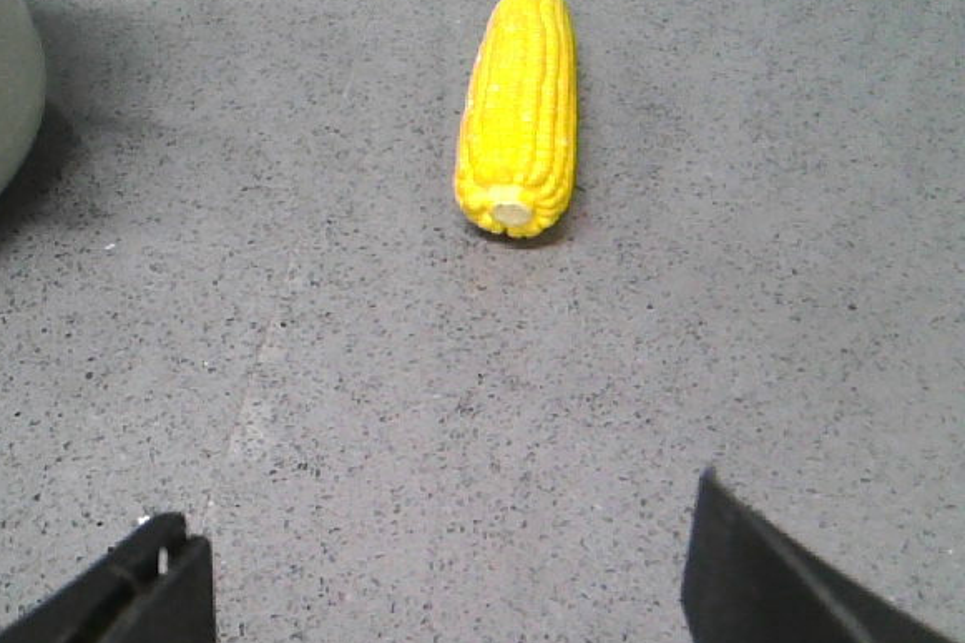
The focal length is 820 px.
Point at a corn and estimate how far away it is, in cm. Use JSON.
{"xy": [517, 148], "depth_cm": 34.0}
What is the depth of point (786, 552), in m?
0.094
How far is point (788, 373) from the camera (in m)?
0.322
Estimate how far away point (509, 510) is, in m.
0.286
